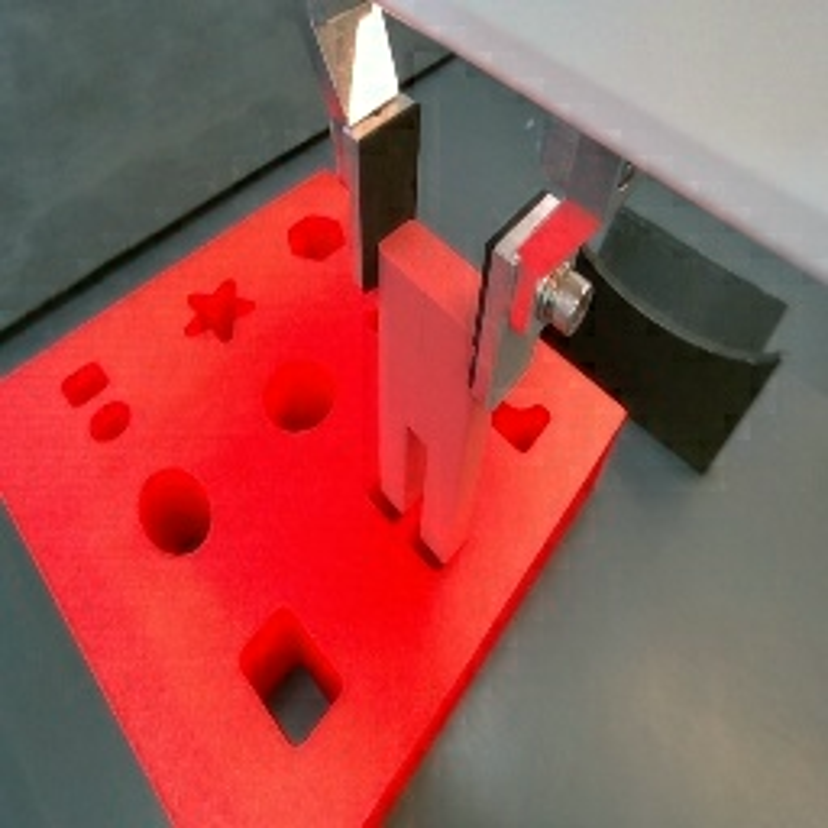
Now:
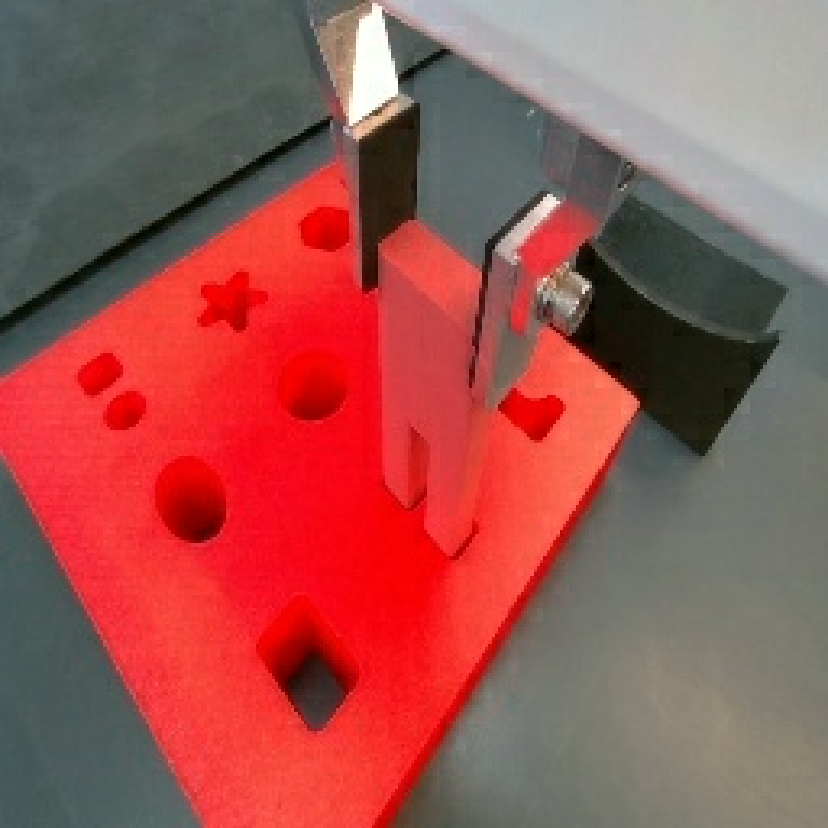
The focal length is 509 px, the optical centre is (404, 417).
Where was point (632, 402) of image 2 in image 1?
[619, 412]
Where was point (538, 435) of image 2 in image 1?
[524, 445]
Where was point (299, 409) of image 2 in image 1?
[284, 419]
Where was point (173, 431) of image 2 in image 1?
[158, 442]
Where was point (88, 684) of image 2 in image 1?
[71, 697]
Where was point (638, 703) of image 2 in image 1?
[629, 717]
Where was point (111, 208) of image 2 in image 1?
[104, 220]
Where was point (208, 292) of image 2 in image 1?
[195, 302]
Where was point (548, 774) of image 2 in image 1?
[536, 790]
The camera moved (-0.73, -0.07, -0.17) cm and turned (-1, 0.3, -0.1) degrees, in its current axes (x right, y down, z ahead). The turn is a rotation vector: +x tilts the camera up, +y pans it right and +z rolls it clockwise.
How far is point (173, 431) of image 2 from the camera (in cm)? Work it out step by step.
In image 1: (158, 442)
Lens distortion: small
With the camera's turn undone = (158, 442) rotated by (1, -0.3, 0.1) degrees = (155, 433)
Parallax in x = 155 - 173 = -18 px
Pixels from centre = 155 - 404 = -249 px
Depth = (focal length × move right - pixels from centre × move ahead) / parallax = (509 × (-0.73) - (-249) × (-0.17)) / (-18) = (-371.57 - 42.33) / (-18) = -413.9 / (-18) = 23.0 cm
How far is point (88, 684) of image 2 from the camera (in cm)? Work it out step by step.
In image 1: (71, 697)
Lens distortion: small, but non-square pixels can throw off triangulation
Estimated depth ≈ 22.5 cm
